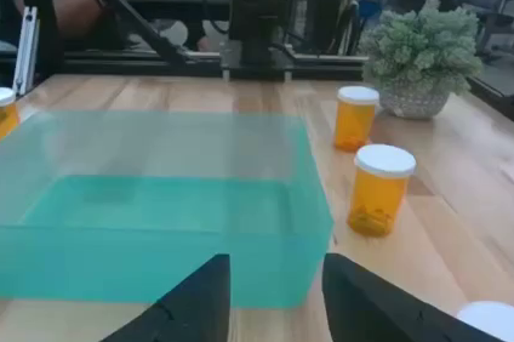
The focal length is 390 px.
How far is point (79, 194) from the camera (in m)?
0.371
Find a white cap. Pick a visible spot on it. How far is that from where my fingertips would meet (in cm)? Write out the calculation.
Where the fingertips would meet: at (279, 268), depth ≈ 10.9 cm
White cap: at (382, 160), depth ≈ 30.4 cm
Forward = object depth − fingertip depth = 30.4 − 10.9 = 19.5 cm
Right of the fingertips ≈ 9.9 cm
Down from the fingertips ≈ -5.0 cm
Distance = √(forward² + right² + down²) = √(19.5² + 9.9² + (-5.0)²) = 22.4 cm
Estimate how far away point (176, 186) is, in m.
0.388
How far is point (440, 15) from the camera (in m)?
0.483
